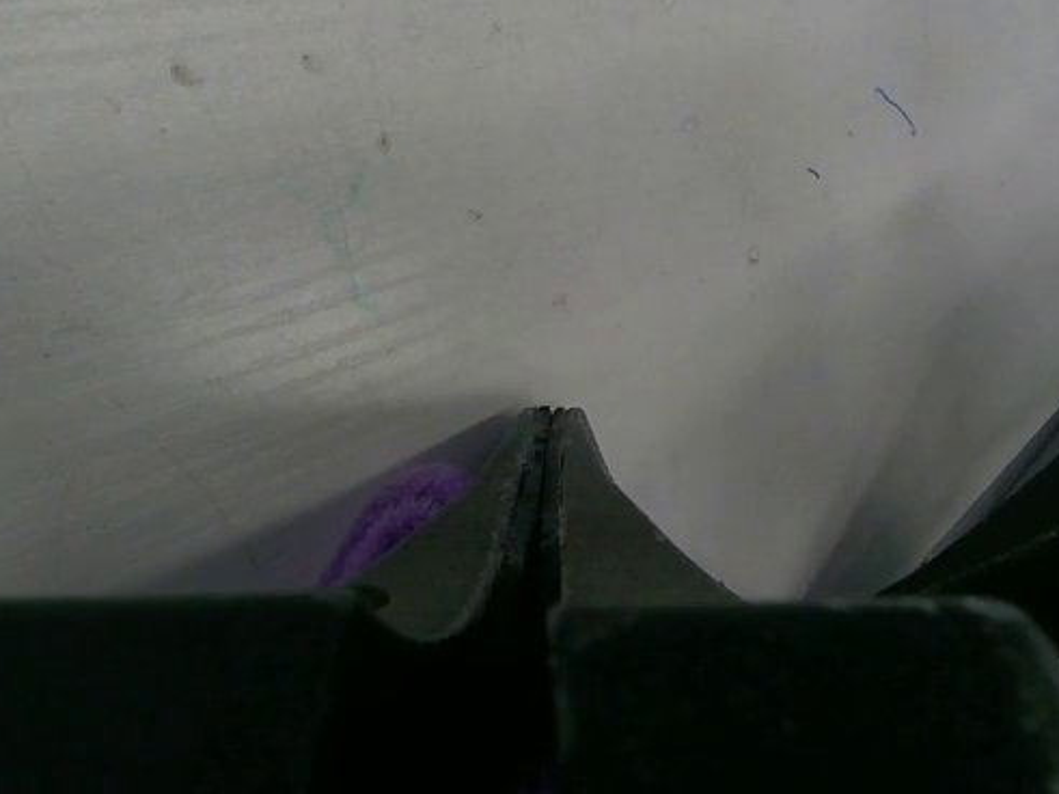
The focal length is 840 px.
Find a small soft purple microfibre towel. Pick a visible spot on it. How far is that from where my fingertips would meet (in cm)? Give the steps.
Where the fingertips would meet: at (554, 422), depth: about 14.8 cm
Small soft purple microfibre towel: at (421, 493), depth: about 13.5 cm
Forward = object depth - fingertip depth = 13.5 - 14.8 = -1.3 cm
Right of the fingertips: about -2.1 cm
Down from the fingertips: about 0.9 cm
Distance = sqrt(forward^2 + right^2 + down^2) = sqrt((-1.3)^2 + (-2.1)^2 + 0.9^2) = 2.6 cm
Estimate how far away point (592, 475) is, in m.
0.109
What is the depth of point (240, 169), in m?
0.116
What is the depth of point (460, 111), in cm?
13.9
